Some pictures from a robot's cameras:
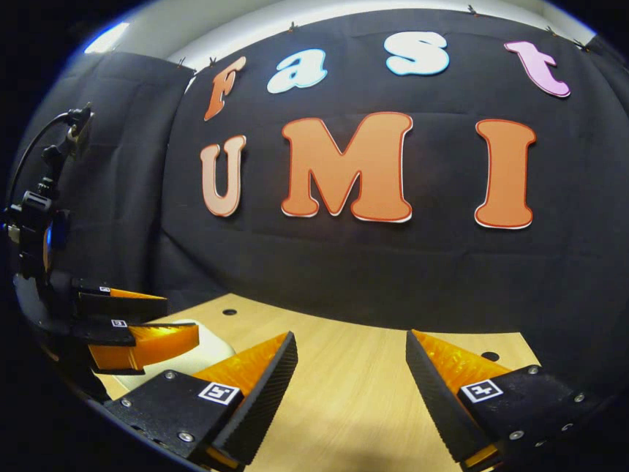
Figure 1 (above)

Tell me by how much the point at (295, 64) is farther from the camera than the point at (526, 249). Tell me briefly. The point at (295, 64) sits 19.1 centimetres further back.
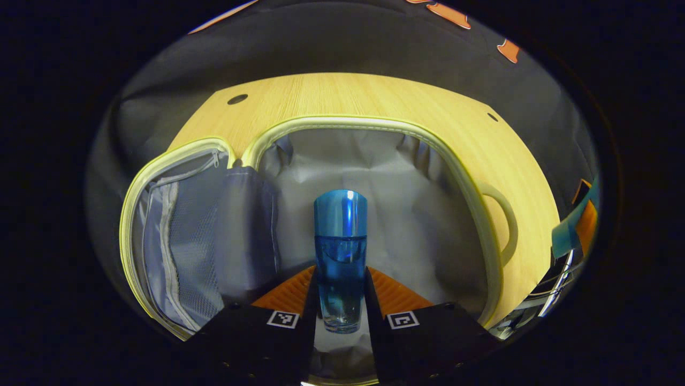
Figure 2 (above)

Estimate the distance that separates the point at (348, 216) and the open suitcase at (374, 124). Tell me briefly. Around 12.6 centimetres, point to point.
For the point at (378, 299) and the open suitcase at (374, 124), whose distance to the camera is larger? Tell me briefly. It would be the open suitcase at (374, 124).
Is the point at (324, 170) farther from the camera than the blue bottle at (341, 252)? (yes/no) Yes.
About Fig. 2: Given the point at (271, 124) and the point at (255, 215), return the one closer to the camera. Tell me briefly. The point at (255, 215), it seems.
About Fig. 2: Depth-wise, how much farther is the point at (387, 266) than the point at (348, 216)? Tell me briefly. Looks like 3.4 centimetres.
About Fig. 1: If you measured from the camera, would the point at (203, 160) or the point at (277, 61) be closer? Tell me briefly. The point at (277, 61) is closer to the camera.
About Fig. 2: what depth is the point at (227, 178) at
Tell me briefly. I'd say 12.2 centimetres.
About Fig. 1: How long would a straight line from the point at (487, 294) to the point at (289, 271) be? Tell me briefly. Around 57.4 centimetres, point to point.
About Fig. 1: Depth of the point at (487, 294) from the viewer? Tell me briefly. Roughly 47.0 centimetres.
